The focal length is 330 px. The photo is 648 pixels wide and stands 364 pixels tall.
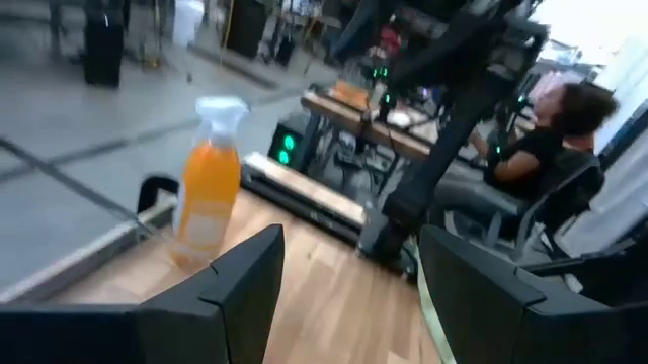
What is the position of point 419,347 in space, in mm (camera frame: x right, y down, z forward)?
(151, 263, 527)

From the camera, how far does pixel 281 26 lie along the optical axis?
561.2 centimetres

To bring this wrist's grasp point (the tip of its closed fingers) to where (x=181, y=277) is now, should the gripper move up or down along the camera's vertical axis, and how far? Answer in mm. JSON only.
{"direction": "down", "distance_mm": 116}

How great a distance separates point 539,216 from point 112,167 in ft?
8.361

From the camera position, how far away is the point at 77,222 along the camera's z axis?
61.49 inches

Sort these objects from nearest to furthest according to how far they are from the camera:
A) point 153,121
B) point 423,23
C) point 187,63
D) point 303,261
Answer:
point 423,23
point 303,261
point 153,121
point 187,63

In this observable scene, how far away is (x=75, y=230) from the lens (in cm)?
152.3

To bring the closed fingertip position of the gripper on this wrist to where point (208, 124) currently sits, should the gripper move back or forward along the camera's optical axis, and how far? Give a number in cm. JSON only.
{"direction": "forward", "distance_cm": 29.9}

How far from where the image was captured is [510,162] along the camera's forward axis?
1771 mm

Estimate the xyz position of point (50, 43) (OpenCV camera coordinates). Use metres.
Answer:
(-2.644, -1.351, 3.106)

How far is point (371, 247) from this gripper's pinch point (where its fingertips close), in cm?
59.0

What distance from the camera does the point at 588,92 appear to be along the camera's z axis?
5.305ft

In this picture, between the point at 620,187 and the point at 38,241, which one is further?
the point at 620,187

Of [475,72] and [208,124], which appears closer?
[475,72]

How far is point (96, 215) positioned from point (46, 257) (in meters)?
0.326

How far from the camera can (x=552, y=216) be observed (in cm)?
183.6

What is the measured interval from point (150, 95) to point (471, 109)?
11.016 ft

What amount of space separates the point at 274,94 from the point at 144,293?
462.6 cm

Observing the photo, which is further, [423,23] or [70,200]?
[70,200]

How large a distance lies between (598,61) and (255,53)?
16.281 ft

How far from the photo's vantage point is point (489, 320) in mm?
70

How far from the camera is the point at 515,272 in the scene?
7.2cm

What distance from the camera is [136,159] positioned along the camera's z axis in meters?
2.191

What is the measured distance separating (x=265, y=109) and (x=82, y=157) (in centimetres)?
231.7

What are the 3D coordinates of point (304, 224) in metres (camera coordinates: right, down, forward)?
(-0.047, 0.085, 0.700)

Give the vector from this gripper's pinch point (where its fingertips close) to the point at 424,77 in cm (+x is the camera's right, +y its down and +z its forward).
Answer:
(6.4, -10.0, 13.6)

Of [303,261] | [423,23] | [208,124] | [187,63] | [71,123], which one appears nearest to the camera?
[423,23]
